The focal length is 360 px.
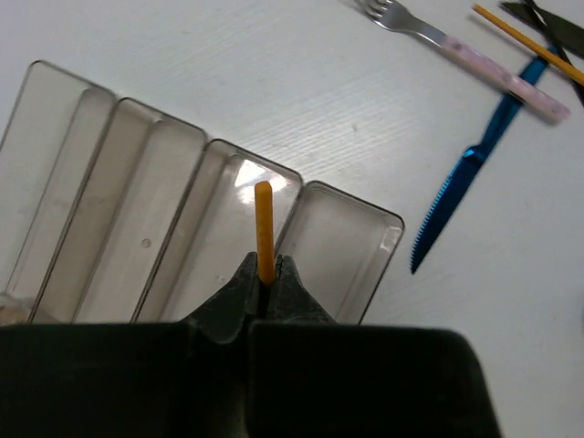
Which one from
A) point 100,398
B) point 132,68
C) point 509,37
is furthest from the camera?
point 132,68

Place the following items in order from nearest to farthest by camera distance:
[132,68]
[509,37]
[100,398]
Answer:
[100,398] < [509,37] < [132,68]

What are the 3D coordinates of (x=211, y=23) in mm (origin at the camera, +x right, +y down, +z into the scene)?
(-67, -181, 323)

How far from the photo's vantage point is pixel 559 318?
299mm

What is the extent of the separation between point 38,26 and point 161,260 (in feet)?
0.83

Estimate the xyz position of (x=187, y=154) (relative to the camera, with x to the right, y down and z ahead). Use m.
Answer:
(-0.089, -0.062, 0.328)

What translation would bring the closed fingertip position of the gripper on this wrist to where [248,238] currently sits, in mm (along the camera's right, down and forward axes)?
(-28, -2, 175)

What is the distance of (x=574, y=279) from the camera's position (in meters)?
0.30

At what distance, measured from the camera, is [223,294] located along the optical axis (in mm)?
99

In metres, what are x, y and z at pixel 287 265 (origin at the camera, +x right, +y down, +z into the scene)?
(0.001, 0.016, 0.129)

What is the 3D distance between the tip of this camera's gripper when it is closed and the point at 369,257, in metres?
0.18

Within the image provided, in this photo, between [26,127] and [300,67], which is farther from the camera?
[26,127]

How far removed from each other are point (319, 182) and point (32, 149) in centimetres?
28.0

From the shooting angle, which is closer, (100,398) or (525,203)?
(100,398)

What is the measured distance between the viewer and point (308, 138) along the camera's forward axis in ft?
1.04

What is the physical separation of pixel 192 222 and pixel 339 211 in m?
0.13

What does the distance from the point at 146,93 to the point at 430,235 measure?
0.29 meters

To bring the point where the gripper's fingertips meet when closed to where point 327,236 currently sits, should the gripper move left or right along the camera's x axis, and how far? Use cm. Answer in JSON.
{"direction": "right", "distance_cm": 4.2}

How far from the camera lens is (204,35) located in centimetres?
32.4

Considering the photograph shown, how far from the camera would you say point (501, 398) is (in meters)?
0.31

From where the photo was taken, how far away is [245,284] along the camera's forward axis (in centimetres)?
10.7

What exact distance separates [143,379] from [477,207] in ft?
1.07

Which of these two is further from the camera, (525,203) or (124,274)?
(124,274)

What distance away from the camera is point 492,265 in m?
0.30

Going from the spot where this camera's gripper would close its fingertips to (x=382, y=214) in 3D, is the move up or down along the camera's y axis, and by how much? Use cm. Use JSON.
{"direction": "up", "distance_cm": 2.3}

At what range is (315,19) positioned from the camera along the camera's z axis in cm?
31.3

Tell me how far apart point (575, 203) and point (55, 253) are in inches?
18.42
